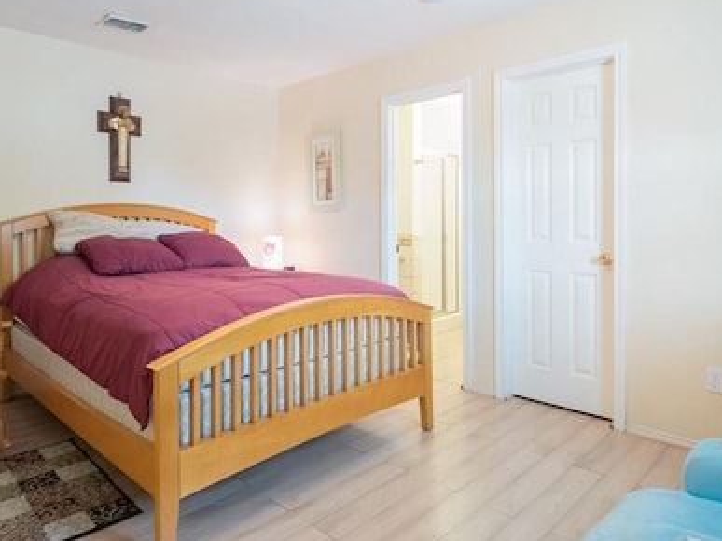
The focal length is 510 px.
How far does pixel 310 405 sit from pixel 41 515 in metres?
1.13

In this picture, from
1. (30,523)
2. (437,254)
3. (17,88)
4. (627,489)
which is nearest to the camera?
(30,523)

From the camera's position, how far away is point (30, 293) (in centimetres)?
275

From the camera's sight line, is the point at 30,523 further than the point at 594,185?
No

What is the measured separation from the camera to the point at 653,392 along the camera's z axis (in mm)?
2939

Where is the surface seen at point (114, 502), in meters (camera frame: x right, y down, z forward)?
(-1.02, 0.94, 2.09)

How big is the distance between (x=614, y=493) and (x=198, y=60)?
3.67m

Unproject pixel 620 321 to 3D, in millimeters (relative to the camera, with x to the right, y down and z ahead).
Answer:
(1355, 248, 2977)

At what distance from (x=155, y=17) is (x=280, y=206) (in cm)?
219

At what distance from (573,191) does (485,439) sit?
4.94 feet

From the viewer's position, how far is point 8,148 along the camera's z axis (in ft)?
9.81

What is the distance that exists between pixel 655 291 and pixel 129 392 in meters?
2.59

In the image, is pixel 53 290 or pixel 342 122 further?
pixel 342 122

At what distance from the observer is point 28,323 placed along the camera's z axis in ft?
8.82

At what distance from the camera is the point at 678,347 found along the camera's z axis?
9.37 feet

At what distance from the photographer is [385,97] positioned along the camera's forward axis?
152 inches

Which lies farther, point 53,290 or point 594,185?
point 594,185

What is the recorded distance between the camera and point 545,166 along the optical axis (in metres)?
3.25

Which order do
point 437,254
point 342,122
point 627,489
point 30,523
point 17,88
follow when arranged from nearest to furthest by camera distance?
point 30,523 → point 627,489 → point 17,88 → point 342,122 → point 437,254

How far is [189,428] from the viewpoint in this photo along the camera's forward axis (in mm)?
1839

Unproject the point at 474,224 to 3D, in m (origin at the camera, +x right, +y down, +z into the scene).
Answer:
(0.72, -0.32, 3.45)

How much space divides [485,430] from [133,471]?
1872mm

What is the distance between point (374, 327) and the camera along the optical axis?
2.63 meters
